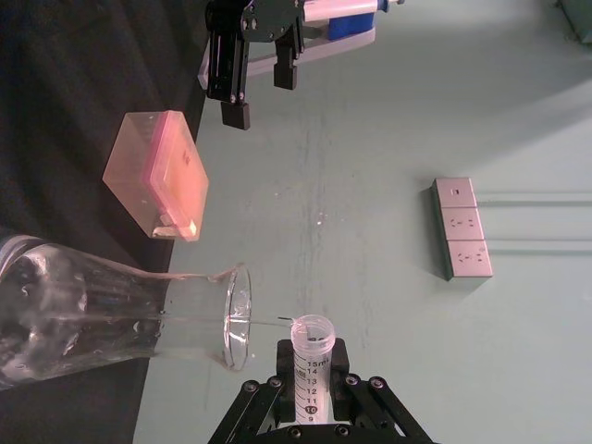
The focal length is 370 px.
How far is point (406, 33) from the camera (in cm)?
117.0
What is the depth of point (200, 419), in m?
0.691
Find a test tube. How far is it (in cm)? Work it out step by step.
Pixel: (312, 355)
Endpoints: (294, 369), (330, 369)
Size in pixels = 330 - 294 = 36 px
Real size ≈ 1.4 cm
Distance = focal length * real size / size in pixels = 370 * 1.4 / 36 = 14.4 cm
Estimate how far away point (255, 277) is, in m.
0.815
